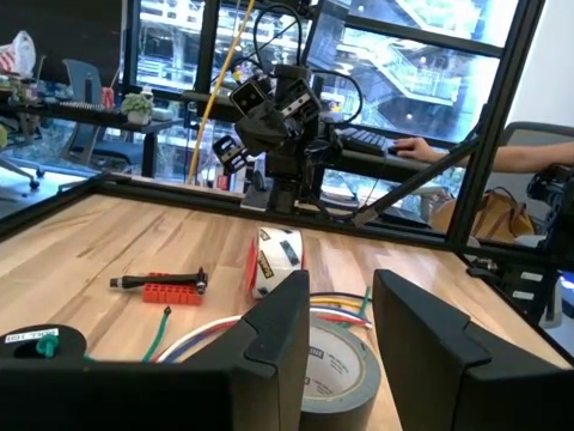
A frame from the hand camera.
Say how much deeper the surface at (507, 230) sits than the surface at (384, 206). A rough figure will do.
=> 2 feet.
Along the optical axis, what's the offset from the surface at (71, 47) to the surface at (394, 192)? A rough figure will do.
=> -8 feet.
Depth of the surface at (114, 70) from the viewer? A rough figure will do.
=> 11 feet.
